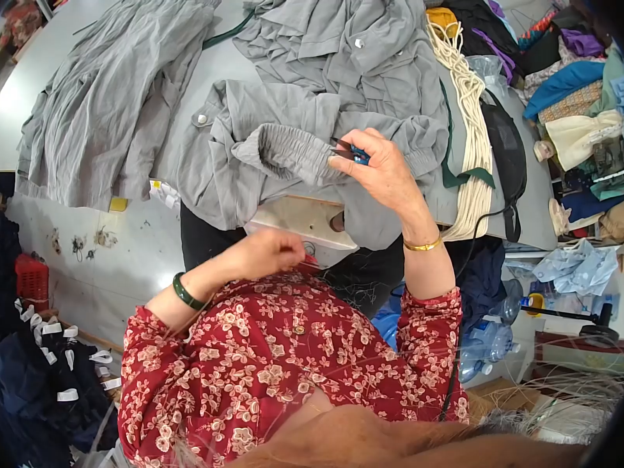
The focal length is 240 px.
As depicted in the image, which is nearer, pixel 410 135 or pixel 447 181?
pixel 410 135

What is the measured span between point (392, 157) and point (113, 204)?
4.257 ft

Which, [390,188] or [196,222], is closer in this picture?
[390,188]

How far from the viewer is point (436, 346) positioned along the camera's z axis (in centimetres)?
25.3

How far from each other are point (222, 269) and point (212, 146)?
173 mm

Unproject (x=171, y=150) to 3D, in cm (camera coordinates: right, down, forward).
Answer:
(-22.6, -13.4, 32.0)

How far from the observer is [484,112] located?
1.562 ft

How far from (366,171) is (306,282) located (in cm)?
28.6

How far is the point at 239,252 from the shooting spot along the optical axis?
0.996 feet

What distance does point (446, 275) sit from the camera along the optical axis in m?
0.288

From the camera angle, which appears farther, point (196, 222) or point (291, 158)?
point (196, 222)

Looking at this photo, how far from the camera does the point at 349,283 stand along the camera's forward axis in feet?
1.755

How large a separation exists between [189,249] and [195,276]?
192mm

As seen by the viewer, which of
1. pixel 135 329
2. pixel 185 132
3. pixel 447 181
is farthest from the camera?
pixel 447 181

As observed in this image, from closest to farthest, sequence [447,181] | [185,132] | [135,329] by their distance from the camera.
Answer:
[135,329] → [185,132] → [447,181]

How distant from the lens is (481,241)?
849 millimetres

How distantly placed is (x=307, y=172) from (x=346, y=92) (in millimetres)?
203

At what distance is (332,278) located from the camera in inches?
20.79

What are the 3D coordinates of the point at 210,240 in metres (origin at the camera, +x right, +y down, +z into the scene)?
(-0.207, 0.015, 0.461)

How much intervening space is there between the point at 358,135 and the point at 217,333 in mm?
294

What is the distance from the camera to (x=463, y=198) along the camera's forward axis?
16.80 inches

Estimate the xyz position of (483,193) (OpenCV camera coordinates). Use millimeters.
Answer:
(400, -91, 446)

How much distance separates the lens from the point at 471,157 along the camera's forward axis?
453mm
